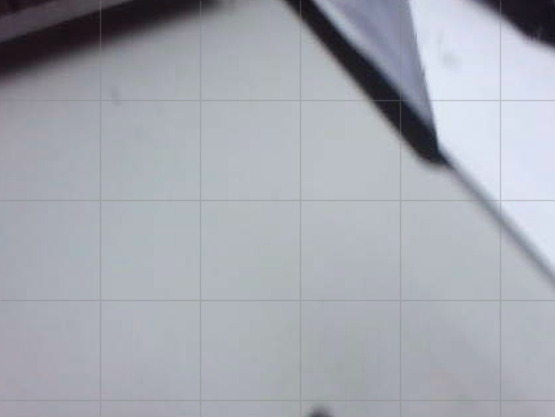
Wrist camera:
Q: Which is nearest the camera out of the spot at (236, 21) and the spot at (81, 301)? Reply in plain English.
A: When the spot at (236, 21) and the spot at (81, 301) are compared by distance to the camera, the closer is the spot at (81, 301).
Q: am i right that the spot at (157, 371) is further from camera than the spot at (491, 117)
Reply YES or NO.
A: NO
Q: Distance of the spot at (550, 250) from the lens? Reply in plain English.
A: The spot at (550, 250) lies at roughly 23.2 cm from the camera.
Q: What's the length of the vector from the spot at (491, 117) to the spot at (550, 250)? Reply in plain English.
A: The segment joining the spot at (491, 117) and the spot at (550, 250) has a length of 8.4 cm.
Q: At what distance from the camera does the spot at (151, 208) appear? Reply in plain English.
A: From where the picture was taken, the spot at (151, 208) is about 21.5 cm away.
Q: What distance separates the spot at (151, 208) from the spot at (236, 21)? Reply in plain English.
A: Measured point to point, the spot at (151, 208) and the spot at (236, 21) are 13.6 cm apart.
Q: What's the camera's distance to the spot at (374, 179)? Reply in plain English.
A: The photo places the spot at (374, 179) at a depth of 24.6 cm.
